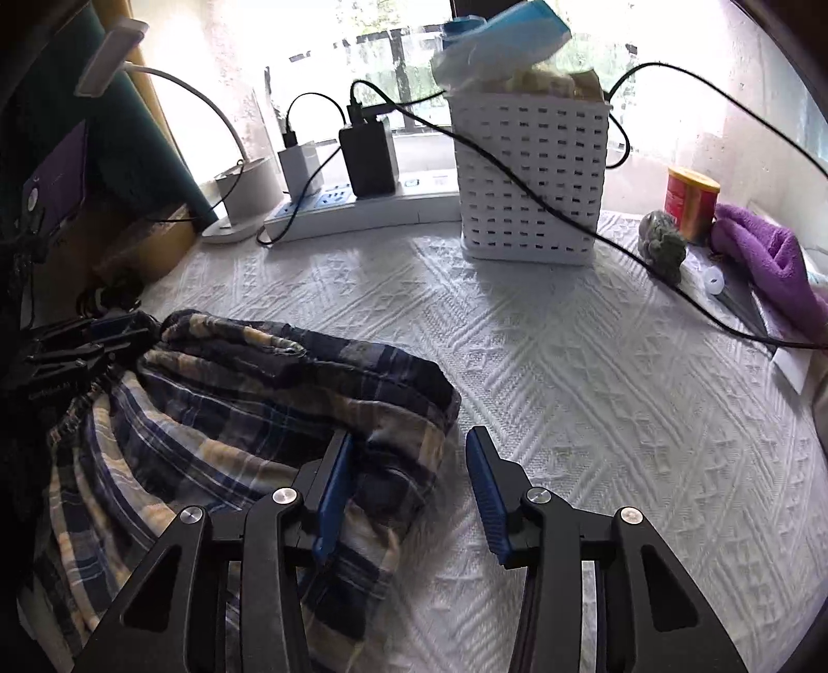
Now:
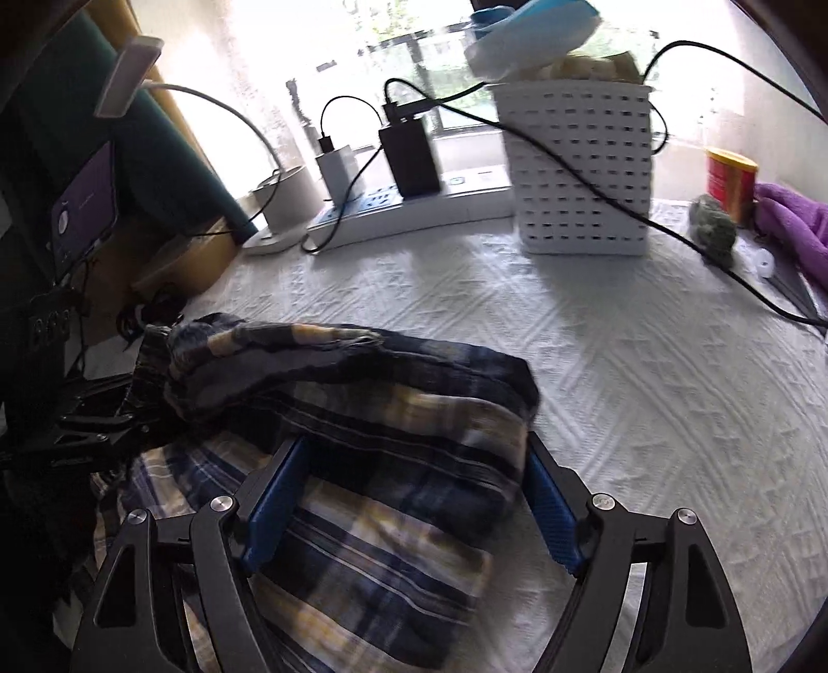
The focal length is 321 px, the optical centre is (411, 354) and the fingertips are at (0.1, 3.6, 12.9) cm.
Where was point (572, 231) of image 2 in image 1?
[515, 239]
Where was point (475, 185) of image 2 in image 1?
[429, 188]
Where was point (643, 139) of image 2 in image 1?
[595, 155]
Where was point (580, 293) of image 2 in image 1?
[517, 299]
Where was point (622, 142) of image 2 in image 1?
[573, 156]
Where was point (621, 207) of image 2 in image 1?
[566, 219]
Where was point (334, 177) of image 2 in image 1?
[293, 172]
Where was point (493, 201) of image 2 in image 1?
[445, 205]
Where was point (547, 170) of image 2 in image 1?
[495, 180]
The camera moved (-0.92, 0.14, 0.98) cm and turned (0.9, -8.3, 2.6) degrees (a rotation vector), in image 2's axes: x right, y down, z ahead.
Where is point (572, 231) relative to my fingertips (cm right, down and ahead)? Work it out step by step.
Same point in image 1: (515, 239)
Lens distortion: too large to triangulate
Estimated depth ≈ 17.2 cm
Right of the camera ≈ 10.1 cm
Down from the camera ≈ -7.7 cm
Offset = (right, down, depth) − fingertips = (10.1, -7.7, 17.2) − (0.1, 3.6, 12.9) = (10.0, -11.3, 4.3) cm
Between the fingers? no
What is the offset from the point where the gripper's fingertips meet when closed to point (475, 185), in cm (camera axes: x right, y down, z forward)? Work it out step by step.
Same point in image 1: (429, 188)
Lens distortion: too large to triangulate
Estimated depth ≈ 23.7 cm
Right of the camera ≈ 5.4 cm
Down from the camera ≈ -14.1 cm
Offset = (right, down, depth) − fingertips = (5.4, -14.1, 23.7) − (0.1, 3.6, 12.9) = (5.3, -17.7, 10.8) cm
Between the fingers? no
